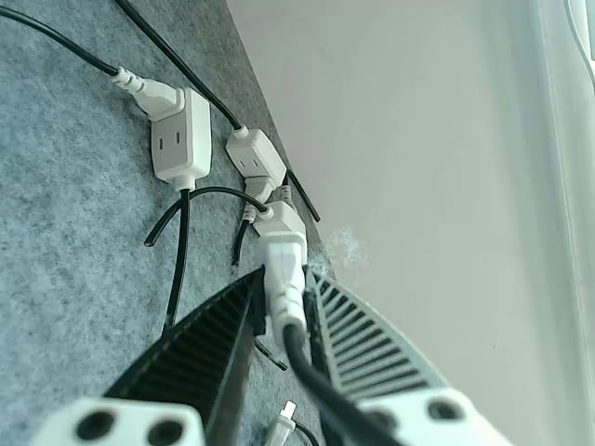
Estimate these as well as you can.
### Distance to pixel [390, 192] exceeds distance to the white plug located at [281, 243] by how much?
approximately 28.8 centimeters

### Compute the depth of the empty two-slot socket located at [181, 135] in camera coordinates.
approximately 22.3 centimeters

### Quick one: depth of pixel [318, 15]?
approximately 35.8 centimeters

